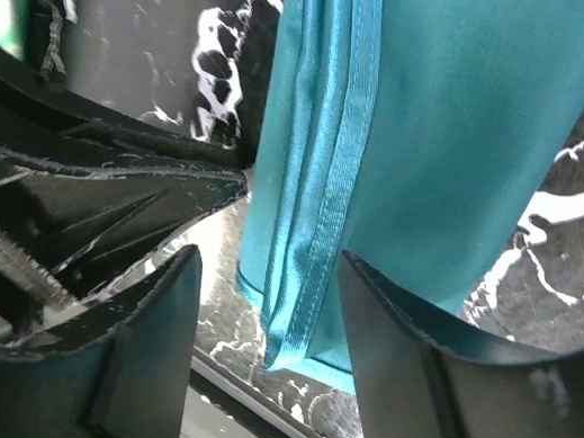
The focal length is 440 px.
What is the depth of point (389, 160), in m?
0.137
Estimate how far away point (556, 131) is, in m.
0.115
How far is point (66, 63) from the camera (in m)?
0.230
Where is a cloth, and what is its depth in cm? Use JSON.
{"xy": [443, 54], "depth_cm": 12.0}
